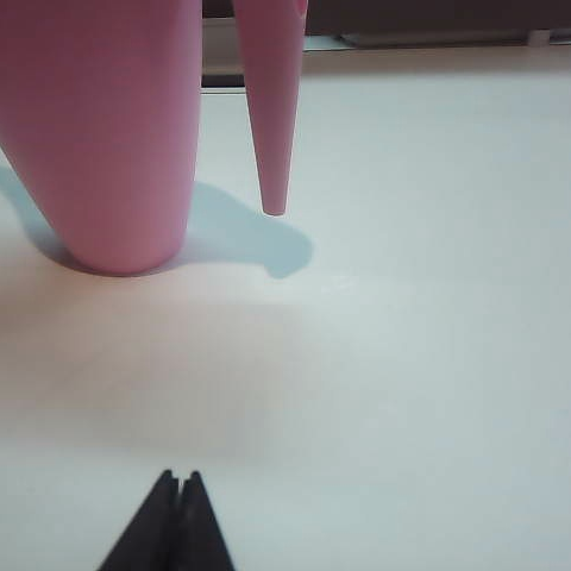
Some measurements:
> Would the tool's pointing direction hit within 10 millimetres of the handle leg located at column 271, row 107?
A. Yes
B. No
B
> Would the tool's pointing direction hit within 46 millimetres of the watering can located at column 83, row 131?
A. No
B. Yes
A
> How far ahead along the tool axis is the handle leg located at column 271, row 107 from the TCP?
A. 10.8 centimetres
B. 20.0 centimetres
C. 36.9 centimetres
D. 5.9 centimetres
B
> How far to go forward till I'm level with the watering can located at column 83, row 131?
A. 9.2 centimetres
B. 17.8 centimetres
B
